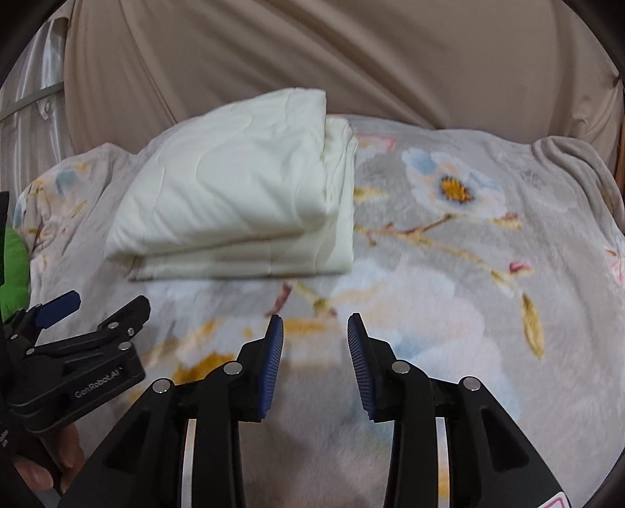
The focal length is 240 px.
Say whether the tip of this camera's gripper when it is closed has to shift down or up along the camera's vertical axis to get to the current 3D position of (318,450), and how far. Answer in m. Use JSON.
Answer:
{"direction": "down", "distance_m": 0.073}

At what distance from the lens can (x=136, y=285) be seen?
21.5cm

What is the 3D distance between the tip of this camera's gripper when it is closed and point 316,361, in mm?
38

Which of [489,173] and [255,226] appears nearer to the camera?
[255,226]

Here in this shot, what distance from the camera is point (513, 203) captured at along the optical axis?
0.865ft

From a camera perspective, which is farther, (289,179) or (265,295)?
(265,295)

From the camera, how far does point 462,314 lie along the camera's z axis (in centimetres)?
16.4

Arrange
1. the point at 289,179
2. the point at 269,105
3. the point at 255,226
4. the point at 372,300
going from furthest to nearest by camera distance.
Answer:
the point at 269,105, the point at 372,300, the point at 255,226, the point at 289,179

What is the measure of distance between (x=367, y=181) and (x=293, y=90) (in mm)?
159

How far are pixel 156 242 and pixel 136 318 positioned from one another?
2.95 inches

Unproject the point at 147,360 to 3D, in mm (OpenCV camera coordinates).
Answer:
(-136, 81, 150)

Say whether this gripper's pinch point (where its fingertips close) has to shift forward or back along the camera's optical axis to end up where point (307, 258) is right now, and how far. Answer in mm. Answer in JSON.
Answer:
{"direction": "forward", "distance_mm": 65}

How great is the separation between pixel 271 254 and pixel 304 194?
7.3cm

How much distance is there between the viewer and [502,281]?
0.595ft

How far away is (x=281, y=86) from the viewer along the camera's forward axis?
1.335ft

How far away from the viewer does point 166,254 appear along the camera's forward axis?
0.20 meters

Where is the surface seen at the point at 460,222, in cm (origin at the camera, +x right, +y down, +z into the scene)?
(17.5, -4.6, 24.9)

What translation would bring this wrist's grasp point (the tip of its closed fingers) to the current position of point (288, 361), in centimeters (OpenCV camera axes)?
(-1.9, 3.1, 2.4)

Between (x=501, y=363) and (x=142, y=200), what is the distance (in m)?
0.32

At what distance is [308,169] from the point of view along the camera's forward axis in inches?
5.35

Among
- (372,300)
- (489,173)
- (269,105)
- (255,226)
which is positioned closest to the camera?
(255,226)

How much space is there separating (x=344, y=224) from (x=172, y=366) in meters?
0.18

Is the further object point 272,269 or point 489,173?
point 489,173

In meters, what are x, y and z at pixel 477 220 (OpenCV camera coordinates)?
(0.206, -0.051, 0.251)

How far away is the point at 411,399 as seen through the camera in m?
0.06

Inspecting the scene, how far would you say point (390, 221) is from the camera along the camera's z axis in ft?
0.86

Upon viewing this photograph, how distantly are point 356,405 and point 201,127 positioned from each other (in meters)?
0.28
